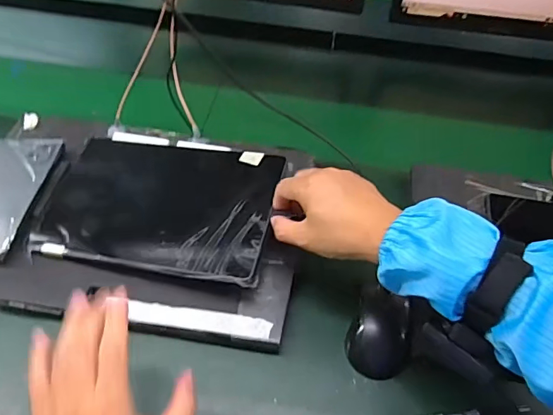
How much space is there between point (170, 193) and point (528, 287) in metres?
0.367

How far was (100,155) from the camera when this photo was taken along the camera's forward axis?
580mm

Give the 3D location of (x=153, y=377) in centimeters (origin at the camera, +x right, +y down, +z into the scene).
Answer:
(-12.0, 16.8, 45.7)

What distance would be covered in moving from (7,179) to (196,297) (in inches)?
10.62

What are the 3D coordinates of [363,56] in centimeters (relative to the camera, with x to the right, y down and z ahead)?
(17.2, -29.4, 92.3)

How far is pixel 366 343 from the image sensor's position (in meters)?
0.461

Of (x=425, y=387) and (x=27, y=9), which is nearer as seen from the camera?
(x=425, y=387)

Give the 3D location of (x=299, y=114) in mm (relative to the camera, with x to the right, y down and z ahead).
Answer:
(47, -180, 917)

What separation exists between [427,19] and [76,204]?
2.092ft

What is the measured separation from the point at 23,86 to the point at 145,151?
286 millimetres

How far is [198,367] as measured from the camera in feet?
1.514

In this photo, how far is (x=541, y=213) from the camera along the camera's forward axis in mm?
667

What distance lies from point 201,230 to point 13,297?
0.198m

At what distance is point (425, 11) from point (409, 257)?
578 millimetres

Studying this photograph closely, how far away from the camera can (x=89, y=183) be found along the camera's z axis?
54.8 cm

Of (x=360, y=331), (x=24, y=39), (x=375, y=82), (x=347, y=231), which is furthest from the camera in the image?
(x=24, y=39)

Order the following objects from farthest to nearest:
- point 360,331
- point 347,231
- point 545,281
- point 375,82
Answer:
point 375,82
point 360,331
point 347,231
point 545,281

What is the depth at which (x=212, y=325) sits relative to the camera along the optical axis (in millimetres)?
466

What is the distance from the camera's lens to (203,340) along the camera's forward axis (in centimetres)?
46.8

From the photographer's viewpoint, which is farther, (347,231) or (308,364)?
(308,364)

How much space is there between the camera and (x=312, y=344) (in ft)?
1.575

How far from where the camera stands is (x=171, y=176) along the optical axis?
0.543m
